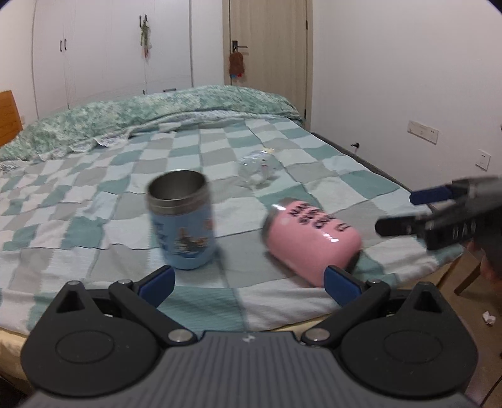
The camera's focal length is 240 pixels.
If the blue cup at (182, 219) were moved slightly leftward in the frame, would it get farther from the pink cup at (310, 240) in the image? Answer: yes
After rotating the photo 90 degrees clockwise, is the pink cup at (310, 240) lower or higher than the blue cup at (182, 219)? Answer: lower
